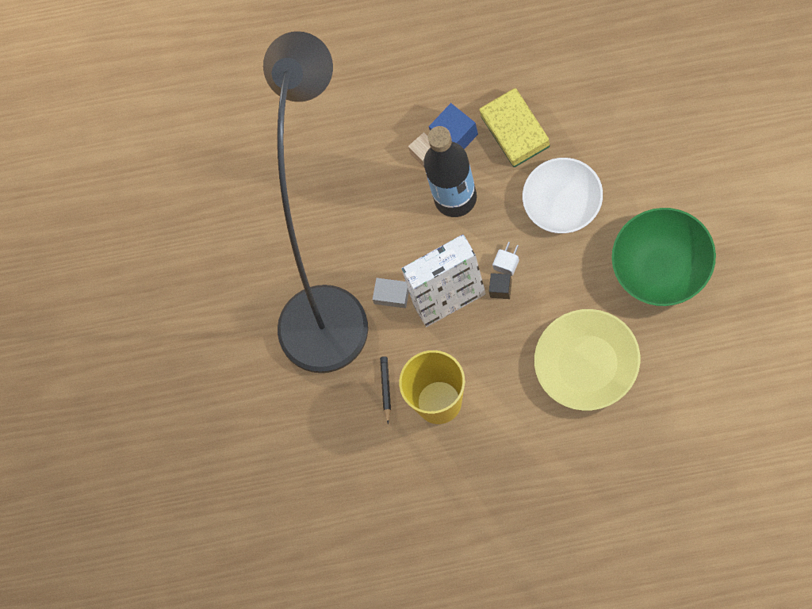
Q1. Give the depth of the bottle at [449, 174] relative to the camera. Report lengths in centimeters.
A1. That's 430 cm.

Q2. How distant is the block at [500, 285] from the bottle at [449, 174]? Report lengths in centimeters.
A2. ~18 cm

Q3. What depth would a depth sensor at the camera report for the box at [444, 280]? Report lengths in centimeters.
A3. Estimated at 427 cm.

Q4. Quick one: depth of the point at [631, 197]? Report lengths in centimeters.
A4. Its depth is about 443 cm.

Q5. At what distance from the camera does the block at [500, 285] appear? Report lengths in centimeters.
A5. Approximately 438 cm.

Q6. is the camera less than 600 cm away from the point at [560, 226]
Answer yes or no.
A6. Yes

